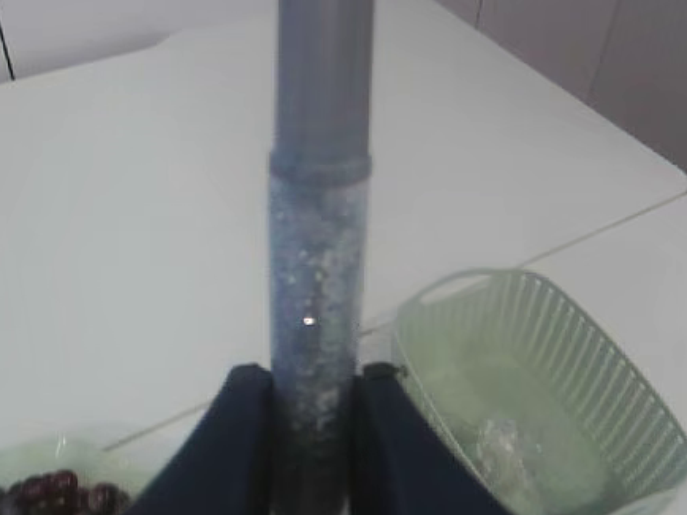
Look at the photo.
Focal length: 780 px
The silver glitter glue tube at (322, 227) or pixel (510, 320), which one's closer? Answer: the silver glitter glue tube at (322, 227)
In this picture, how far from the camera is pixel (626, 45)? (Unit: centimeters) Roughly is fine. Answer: around 157 cm
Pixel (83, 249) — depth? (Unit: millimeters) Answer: around 774 mm
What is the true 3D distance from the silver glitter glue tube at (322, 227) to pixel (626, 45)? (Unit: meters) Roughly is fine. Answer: around 1.63 m
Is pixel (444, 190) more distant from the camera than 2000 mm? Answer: no
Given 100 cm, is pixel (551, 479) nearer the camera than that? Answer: yes
